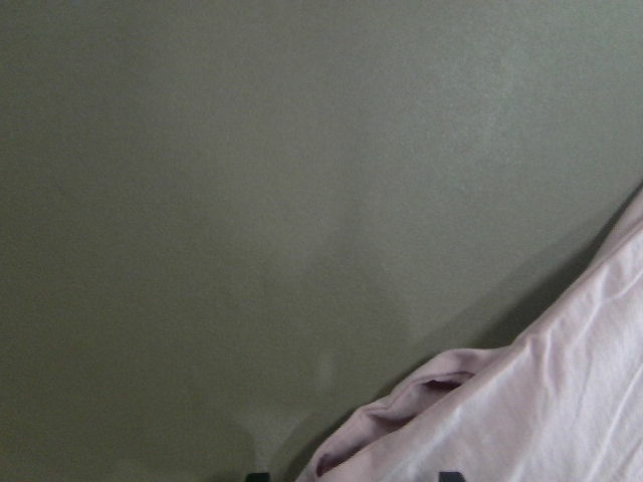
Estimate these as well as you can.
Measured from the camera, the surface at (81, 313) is 14.7 cm away.
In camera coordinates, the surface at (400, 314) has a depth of 17.2 cm.
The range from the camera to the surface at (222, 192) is 15.8 cm.
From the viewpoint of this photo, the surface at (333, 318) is 16.6 cm away.
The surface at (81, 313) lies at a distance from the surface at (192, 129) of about 6.9 cm.
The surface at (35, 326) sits 14.4 cm from the camera.
